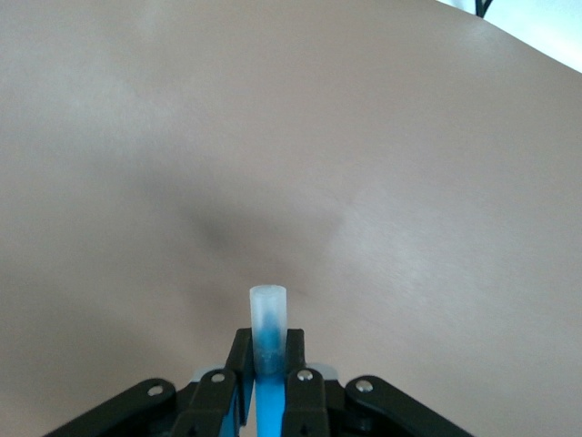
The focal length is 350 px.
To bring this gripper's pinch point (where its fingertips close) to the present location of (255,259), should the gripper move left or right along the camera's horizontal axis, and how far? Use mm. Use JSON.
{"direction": "left", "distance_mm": 27}

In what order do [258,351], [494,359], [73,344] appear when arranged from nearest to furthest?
[258,351], [494,359], [73,344]

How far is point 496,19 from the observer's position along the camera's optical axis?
0.34 meters

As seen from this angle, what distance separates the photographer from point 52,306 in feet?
1.20

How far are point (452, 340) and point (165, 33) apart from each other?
42.3 centimetres

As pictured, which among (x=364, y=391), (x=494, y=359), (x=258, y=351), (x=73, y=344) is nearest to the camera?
(x=364, y=391)

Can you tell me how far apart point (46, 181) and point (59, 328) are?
6.09 inches

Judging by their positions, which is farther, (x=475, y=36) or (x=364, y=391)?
(x=475, y=36)

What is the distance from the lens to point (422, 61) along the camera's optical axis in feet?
1.13

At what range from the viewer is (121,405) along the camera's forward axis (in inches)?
3.99

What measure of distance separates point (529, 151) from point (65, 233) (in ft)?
1.55

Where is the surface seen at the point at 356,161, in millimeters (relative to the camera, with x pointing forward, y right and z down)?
(347, 62, -57)

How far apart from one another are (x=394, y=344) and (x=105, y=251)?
30.6cm

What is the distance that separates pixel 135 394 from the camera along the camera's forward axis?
0.11 meters

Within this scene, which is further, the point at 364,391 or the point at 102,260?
the point at 102,260

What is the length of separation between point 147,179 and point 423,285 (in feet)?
0.97

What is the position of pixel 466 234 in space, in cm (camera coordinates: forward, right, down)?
(33.7, 16.6, 1.4)

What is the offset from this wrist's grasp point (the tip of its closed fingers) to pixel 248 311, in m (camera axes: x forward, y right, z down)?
(0.187, -0.033, 0.032)

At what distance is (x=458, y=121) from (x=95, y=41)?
385mm

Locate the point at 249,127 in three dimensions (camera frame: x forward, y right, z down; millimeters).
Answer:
(356, -44, -94)

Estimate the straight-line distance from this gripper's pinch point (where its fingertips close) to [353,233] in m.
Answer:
0.20

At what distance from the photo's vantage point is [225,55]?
14.18 inches

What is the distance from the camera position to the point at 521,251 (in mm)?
333

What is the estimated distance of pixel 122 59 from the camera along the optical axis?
1.209 ft

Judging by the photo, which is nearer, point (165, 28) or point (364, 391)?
point (364, 391)

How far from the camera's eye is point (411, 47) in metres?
0.35

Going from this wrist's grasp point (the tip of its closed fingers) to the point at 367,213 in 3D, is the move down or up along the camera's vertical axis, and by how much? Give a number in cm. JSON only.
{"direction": "up", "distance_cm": 6.6}
